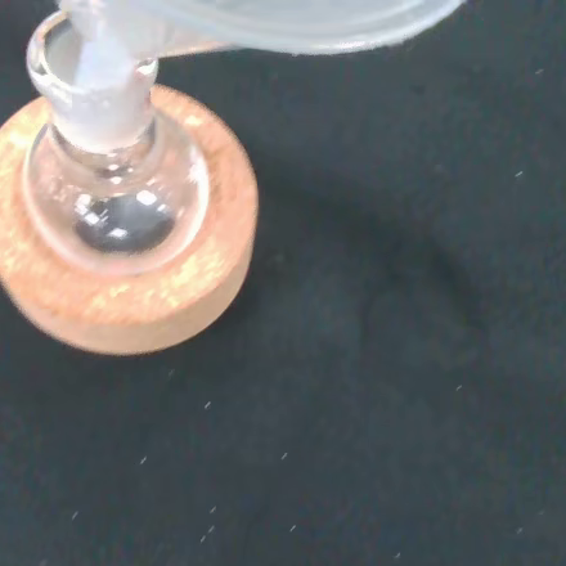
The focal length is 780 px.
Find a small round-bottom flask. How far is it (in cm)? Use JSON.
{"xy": [116, 183], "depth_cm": 20.4}
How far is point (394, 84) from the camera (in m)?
0.282
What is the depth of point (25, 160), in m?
0.217
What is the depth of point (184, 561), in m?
0.217
